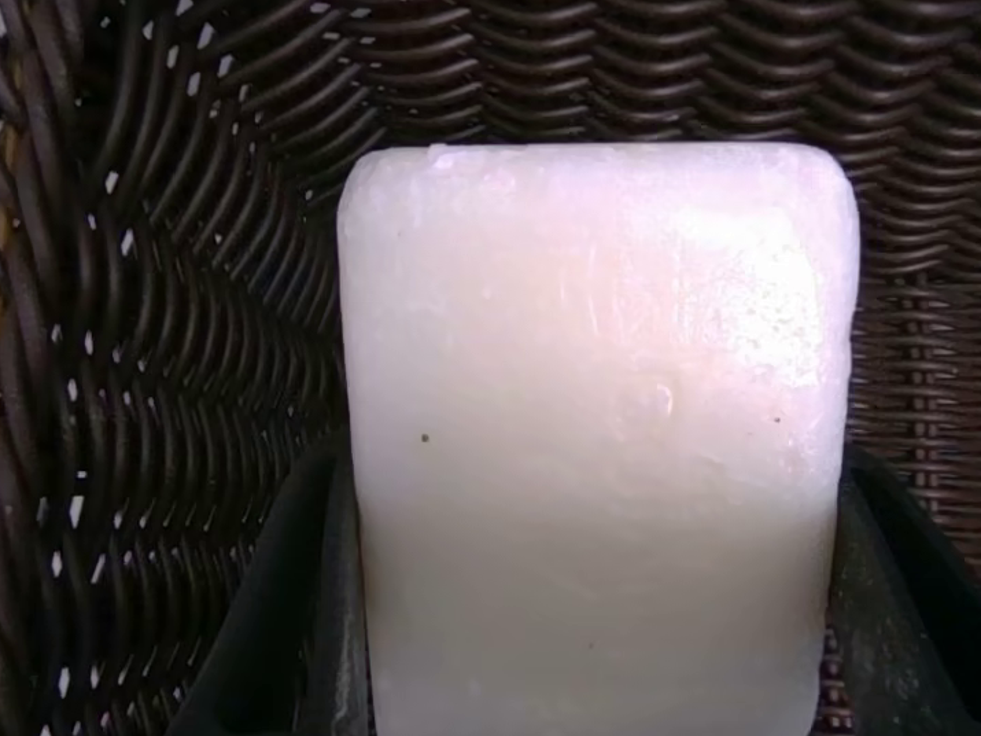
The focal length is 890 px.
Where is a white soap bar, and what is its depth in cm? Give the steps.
Pixel: (594, 474)
Endpoints: (354, 476), (841, 471)
Apparent size = √((841 − 354)² + (476 − 471)²) = 487 px
Actual size ≈ 6.3 cm
Depth = focal length × actual size ÷ apparent size = 890 × 6.3 ÷ 487 = 11.5 cm
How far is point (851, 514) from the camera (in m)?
0.11
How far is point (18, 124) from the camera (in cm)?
11.2
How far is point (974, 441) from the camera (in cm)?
20.5
